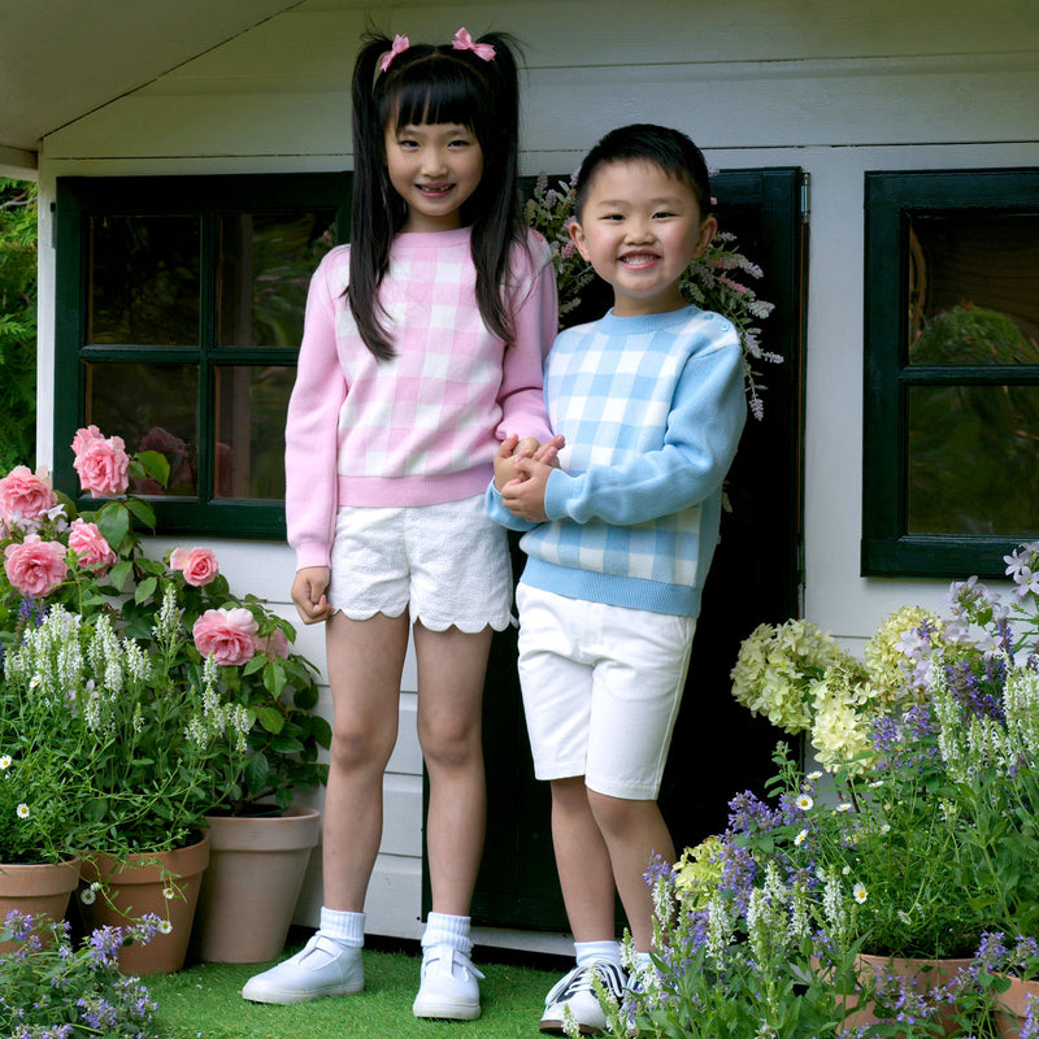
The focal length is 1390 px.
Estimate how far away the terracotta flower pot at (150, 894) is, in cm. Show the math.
Edges: (144, 853), (143, 976)
True size ≈ 27.9 cm
Size in pixels = √((144 − 143)² + (976 − 853)²) = 123 px
Depth = focal length × true size / size in pixels = 1390 × 27.9 / 123 = 315.3 cm
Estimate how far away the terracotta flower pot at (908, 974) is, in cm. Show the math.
Edges: (843, 1001), (953, 1008)
True size ≈ 16.8 cm
Size in pixels = √((953 − 843)² + (1008 − 1001)²) = 110 px
Depth = focal length × true size / size in pixels = 1390 × 16.8 / 110 = 212.3 cm
